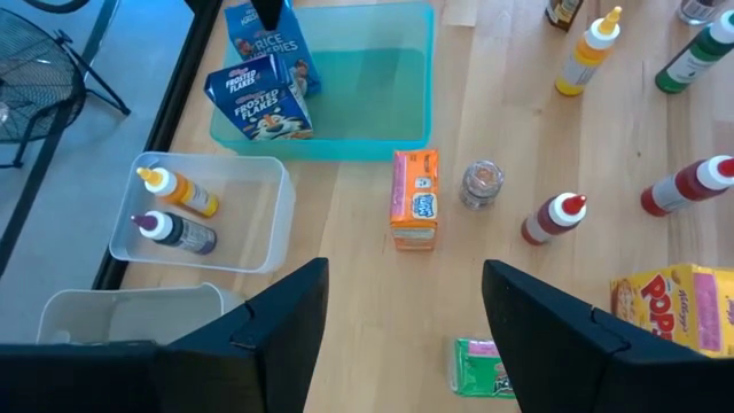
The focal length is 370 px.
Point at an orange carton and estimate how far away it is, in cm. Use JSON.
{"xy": [414, 208], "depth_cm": 31.1}
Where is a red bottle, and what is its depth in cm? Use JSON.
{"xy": [559, 216], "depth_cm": 32.4}
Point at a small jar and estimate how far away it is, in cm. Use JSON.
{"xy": [483, 179], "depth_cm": 38.0}
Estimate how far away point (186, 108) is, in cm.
51.7
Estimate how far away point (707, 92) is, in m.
0.43
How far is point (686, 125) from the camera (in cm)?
42.7
